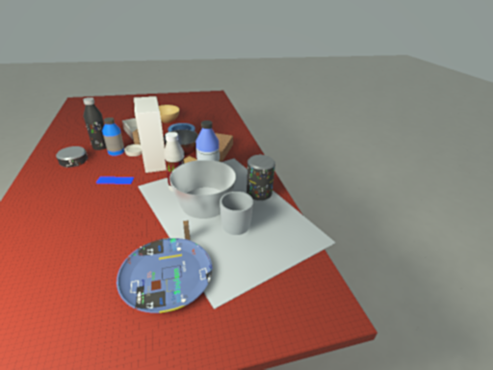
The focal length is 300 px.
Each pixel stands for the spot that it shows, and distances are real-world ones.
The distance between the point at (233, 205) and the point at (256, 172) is 0.106 m.
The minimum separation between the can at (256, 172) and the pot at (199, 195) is 0.039 m.
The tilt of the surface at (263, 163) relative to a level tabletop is 2°.
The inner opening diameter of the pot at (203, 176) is 0.164 m.
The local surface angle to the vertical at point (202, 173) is 14°.
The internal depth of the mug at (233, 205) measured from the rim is 0.075 m.
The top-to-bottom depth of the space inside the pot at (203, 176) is 0.080 m.
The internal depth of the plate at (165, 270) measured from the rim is 0.010 m.
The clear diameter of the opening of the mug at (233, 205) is 0.071 m.
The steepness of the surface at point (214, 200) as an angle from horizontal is 78°.
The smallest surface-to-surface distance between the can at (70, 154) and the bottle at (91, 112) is 0.047 m.
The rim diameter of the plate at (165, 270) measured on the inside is 0.182 m.
